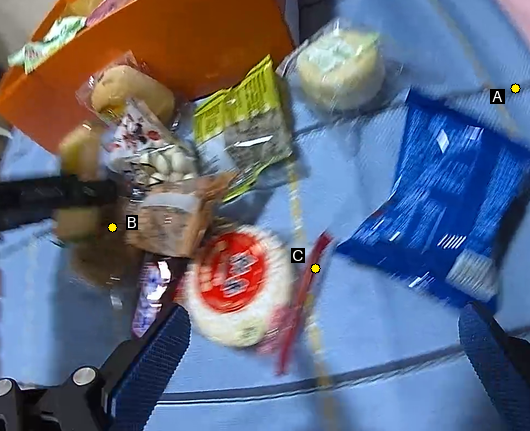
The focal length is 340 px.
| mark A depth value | 183 mm |
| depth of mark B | 234 mm |
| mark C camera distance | 193 mm |
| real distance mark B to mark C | 150 mm |
